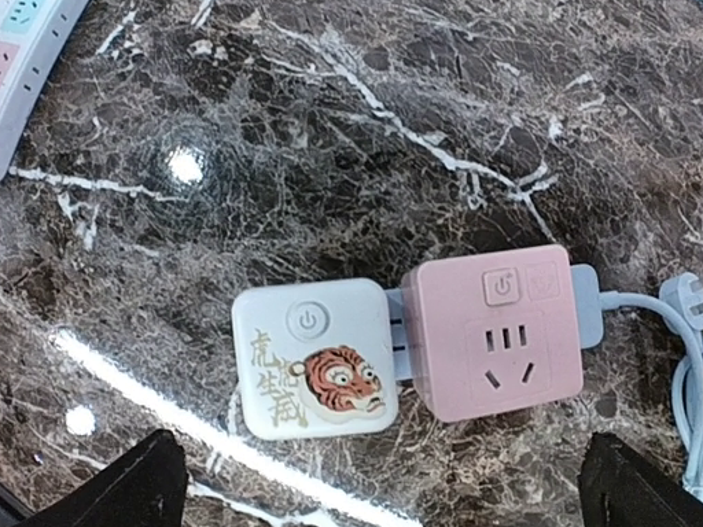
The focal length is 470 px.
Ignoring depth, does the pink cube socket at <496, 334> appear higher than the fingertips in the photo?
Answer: Yes.
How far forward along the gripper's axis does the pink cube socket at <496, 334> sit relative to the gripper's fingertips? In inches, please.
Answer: Approx. 2.7 in.
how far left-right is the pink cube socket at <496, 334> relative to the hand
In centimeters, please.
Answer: Right 3.9 cm.
